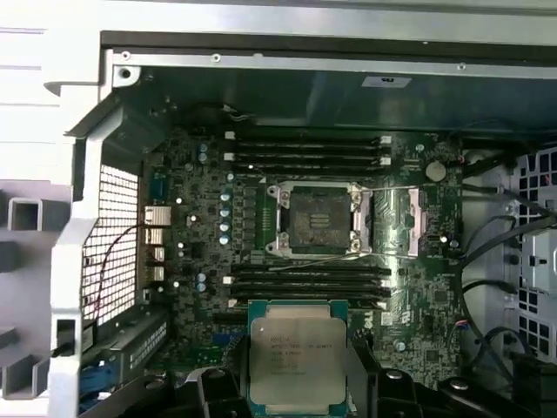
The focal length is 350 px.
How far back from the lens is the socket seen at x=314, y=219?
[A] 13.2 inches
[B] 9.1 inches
[A]
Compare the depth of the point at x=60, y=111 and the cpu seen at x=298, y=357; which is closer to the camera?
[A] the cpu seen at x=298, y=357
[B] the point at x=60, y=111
[A]
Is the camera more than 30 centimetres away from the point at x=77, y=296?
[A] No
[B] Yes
[A]
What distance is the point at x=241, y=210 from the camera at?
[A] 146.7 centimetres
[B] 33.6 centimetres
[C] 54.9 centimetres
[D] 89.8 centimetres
[B]
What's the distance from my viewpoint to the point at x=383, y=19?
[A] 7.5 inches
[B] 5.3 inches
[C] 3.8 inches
[A]
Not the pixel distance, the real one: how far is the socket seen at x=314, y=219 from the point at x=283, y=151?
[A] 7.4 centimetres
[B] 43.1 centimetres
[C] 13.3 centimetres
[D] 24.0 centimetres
[A]
